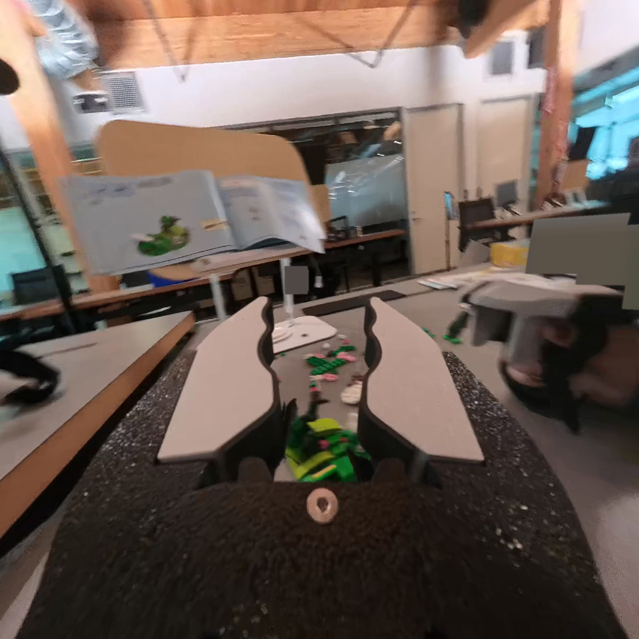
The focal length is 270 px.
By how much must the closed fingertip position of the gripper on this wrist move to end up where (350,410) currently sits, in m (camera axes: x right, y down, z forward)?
(0.032, 0.102, 0.129)

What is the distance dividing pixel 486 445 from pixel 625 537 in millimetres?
159

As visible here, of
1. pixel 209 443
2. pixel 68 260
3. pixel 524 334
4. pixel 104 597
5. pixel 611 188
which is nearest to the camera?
pixel 104 597

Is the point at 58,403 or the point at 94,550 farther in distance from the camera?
the point at 58,403

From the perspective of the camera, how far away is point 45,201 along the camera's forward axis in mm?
3279

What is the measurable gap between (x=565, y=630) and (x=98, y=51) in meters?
4.777

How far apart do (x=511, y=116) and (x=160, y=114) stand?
4995 mm

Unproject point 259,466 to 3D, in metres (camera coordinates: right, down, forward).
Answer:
(-0.013, 0.032, 0.059)

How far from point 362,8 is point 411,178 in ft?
6.696

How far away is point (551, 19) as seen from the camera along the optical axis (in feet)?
8.935

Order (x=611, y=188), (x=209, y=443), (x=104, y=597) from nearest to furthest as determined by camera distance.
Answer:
1. (x=104, y=597)
2. (x=209, y=443)
3. (x=611, y=188)

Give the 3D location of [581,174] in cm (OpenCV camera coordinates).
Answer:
(218.9, -121.2, 224.2)

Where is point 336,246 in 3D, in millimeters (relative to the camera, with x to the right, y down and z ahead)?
(114, -490, 1791)

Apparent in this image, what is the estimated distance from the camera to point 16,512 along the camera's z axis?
189 millimetres

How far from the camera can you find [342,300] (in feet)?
2.359

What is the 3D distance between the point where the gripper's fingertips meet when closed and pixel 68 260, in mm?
4652

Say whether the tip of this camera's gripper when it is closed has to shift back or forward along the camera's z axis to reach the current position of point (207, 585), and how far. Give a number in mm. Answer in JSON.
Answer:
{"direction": "back", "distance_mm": 103}

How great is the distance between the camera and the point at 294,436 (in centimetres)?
20.6

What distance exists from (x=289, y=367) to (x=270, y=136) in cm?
44.6

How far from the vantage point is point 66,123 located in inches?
118.55

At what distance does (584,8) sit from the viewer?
339.4 cm

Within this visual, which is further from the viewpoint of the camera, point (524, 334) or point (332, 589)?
point (524, 334)

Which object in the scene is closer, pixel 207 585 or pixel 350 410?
pixel 207 585

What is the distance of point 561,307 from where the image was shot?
0.159 metres

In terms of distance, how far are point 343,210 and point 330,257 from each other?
250.6cm

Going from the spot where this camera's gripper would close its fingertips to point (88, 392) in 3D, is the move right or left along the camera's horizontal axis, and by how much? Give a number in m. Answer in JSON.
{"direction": "left", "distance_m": 0.265}

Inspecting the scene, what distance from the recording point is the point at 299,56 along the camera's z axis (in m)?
3.349
